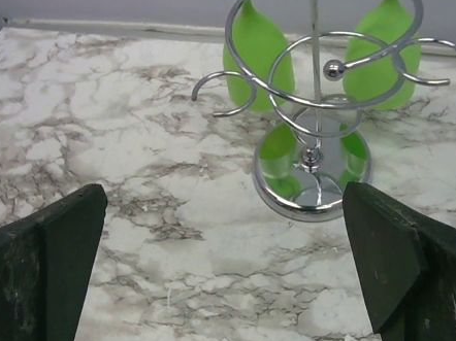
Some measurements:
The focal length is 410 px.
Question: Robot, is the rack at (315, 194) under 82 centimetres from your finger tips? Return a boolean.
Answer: true

